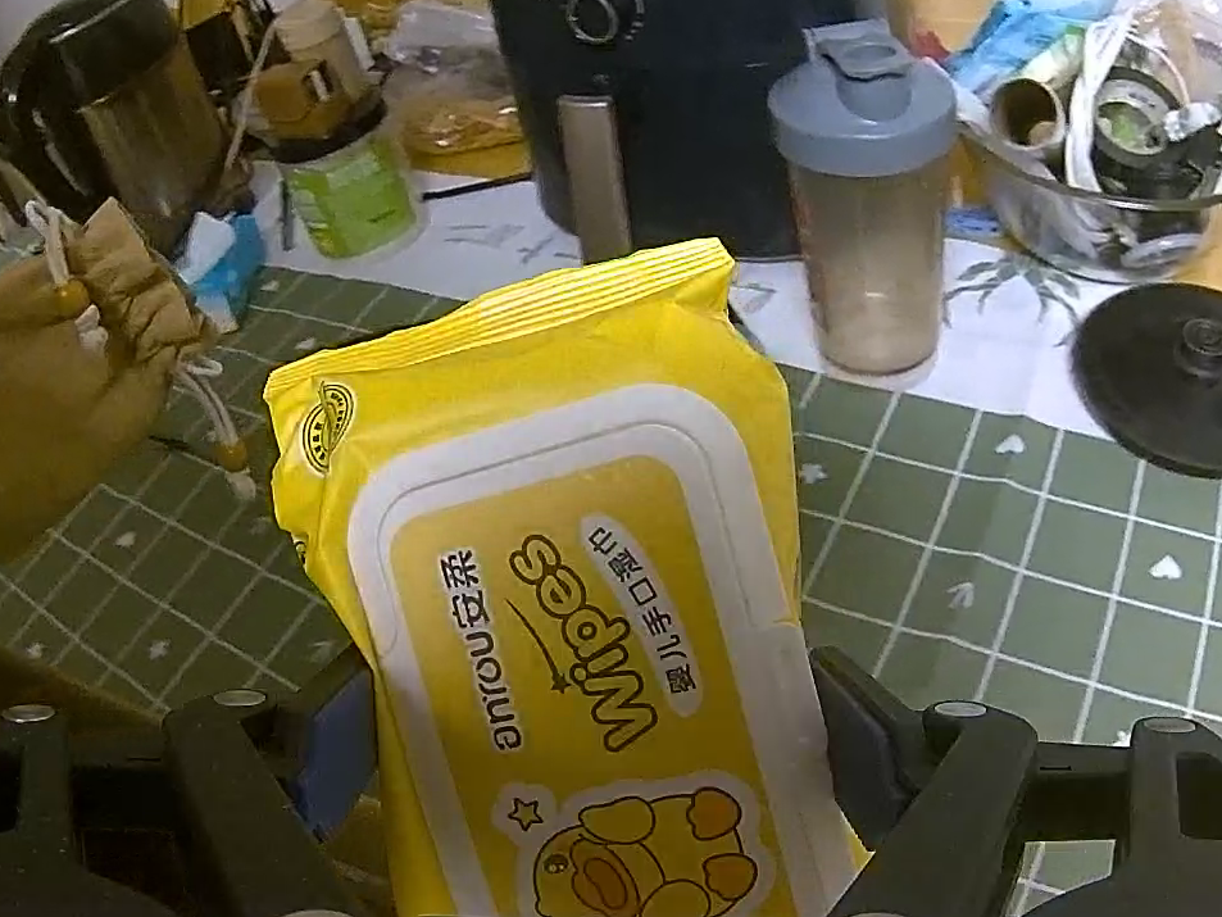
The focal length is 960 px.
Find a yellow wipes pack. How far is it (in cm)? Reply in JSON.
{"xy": [539, 498], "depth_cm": 13.0}
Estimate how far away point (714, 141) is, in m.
0.531
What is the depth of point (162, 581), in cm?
51.6
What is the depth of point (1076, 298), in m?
0.513
